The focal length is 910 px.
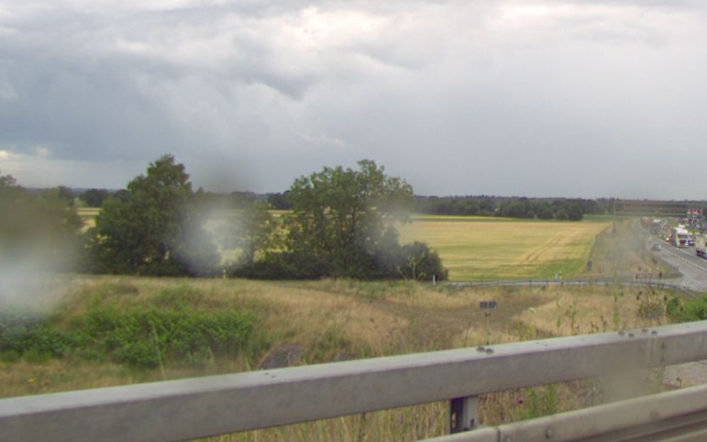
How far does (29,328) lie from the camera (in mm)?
77145

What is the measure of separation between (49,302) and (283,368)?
27.2 meters

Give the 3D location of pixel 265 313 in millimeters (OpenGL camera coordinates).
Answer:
(-6889, -7087, -74105)

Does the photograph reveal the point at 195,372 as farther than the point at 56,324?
No

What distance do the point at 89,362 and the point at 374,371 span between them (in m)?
23.8

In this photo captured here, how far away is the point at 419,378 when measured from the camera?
57.8 metres

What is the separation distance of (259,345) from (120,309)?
16573 millimetres

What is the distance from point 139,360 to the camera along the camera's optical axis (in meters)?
70.3

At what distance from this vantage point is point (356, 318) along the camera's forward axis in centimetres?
7181

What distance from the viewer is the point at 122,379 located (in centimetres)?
6500

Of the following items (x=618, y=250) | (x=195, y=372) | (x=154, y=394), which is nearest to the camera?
(x=618, y=250)

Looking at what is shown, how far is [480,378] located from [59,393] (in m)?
26.7

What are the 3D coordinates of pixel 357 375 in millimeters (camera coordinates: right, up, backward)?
(386, -9882, -61116)

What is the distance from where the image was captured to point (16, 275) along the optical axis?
8295 cm

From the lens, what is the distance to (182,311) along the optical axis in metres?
75.4

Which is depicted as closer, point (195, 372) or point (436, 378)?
point (436, 378)

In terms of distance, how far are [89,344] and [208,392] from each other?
18293 millimetres

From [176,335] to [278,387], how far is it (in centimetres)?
1534

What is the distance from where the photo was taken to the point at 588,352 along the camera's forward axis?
8627 mm

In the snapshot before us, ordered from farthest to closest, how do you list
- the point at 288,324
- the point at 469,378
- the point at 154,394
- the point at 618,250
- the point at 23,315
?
the point at 23,315 → the point at 288,324 → the point at 154,394 → the point at 469,378 → the point at 618,250

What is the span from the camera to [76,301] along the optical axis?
264 ft

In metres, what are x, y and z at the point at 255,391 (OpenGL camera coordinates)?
(-6.29, -10.74, -60.84)

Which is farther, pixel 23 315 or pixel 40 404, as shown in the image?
pixel 23 315
